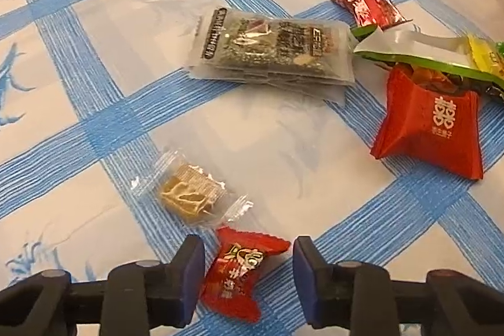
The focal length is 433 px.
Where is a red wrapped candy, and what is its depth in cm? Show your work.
Position in the image: (240, 276)
Endpoints: (232, 319), (255, 232)
Size in pixels = √((255 − 232)² + (319 − 232)²) = 90 px
Real size ≈ 3.6 cm
Distance from the camera = focal length × real size / size in pixels = 433 × 3.6 / 90 = 17.3 cm
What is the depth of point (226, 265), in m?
0.161
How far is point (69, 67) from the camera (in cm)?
23.3
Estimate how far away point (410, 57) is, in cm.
21.1
